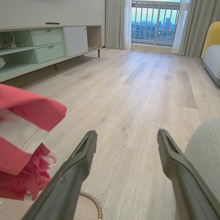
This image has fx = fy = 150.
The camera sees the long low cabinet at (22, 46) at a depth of 1.46 meters.
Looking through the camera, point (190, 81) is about 1.75 meters away.
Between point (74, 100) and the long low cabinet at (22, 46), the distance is 0.74 meters.
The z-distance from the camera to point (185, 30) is 3.13 meters.
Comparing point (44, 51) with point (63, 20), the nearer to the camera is point (44, 51).
